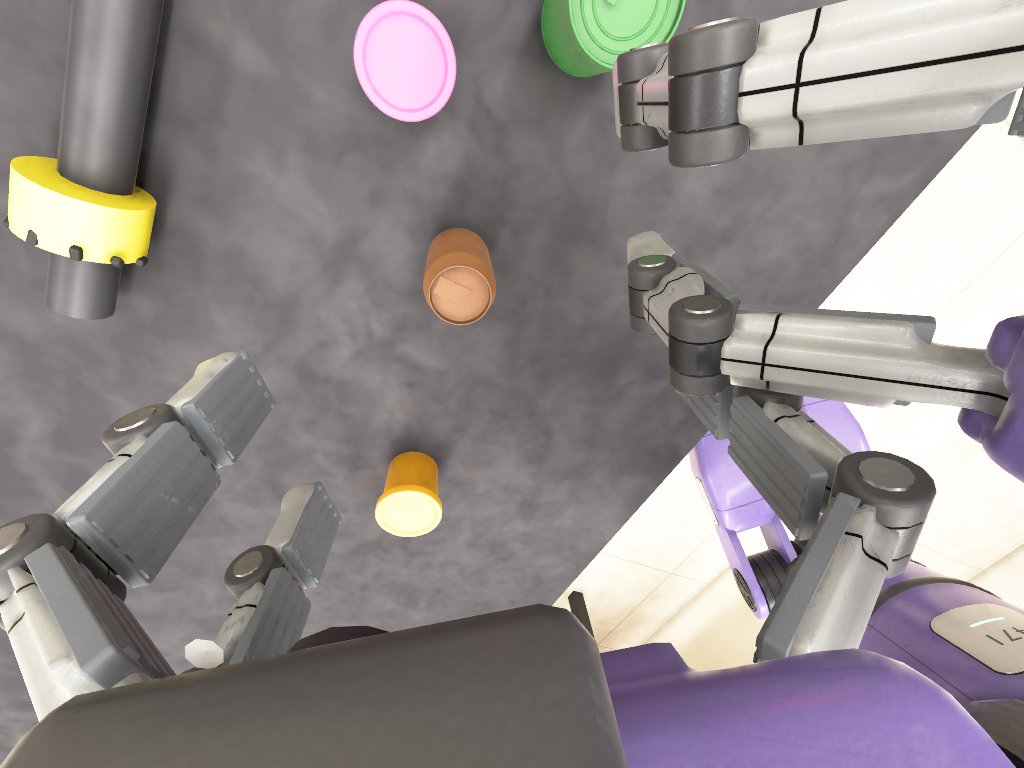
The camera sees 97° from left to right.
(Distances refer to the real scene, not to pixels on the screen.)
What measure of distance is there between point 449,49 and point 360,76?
56 mm

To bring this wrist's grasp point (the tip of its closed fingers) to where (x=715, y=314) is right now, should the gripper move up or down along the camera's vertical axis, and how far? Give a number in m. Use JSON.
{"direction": "up", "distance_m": 0.023}

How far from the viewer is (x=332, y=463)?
1.643 ft

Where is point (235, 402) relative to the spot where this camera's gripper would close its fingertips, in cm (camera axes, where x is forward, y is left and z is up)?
(-2.8, 6.7, 0.2)

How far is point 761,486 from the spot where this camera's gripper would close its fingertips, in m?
0.08

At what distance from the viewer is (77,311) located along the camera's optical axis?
0.34 m

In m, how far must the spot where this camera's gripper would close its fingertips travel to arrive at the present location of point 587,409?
0.36

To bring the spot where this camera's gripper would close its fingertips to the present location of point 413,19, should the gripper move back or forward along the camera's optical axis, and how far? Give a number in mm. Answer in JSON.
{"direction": "forward", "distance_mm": 110}

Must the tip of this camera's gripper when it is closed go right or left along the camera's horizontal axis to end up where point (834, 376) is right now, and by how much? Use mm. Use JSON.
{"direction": "right", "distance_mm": 77}

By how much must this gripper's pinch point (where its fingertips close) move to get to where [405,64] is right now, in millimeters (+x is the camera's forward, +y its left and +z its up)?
(121, 55, 199)

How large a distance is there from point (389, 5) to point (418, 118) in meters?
0.06

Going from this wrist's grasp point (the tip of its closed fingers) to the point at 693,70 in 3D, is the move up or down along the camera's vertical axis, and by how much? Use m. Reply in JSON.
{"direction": "up", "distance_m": 0.062}

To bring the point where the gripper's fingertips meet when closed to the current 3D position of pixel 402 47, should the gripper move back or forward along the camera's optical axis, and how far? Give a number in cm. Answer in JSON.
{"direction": "forward", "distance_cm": 11.7}

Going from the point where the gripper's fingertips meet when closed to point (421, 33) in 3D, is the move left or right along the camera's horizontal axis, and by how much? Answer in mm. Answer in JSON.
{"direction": "left", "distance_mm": 44}

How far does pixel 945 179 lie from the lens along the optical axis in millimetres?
1232

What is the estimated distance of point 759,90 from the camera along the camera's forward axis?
0.258 feet

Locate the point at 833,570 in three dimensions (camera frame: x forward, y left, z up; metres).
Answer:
(0.074, -0.052, -0.030)

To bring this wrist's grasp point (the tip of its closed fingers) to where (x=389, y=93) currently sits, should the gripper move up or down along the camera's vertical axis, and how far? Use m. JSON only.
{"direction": "up", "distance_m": 0.186}

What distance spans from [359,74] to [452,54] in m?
0.06

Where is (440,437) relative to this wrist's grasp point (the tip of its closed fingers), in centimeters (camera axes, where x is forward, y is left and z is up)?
(34.5, 6.9, -5.2)
